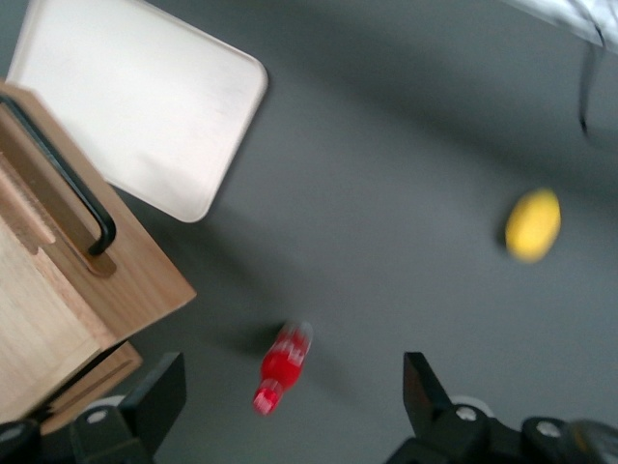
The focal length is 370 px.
Question: The handle near <85, 195> closer than 200 mm to the lens? True or false?
Answer: False.

Question: i need the depth for the point at <453, 205>
Give it in millimeters.
Answer: Approximately 548 mm.

Question: Find the distance between the point at <459, 160> and the camera. Give it in millimeters.
Answer: Approximately 539 mm.

Question: At what distance from the camera does the point at <242, 362> appear, in millimeters?
Answer: Approximately 618 mm.

Question: Please determine whether the point at <84, 290> is closer to the camera than the point at <497, 258>. True or false?
Answer: True.

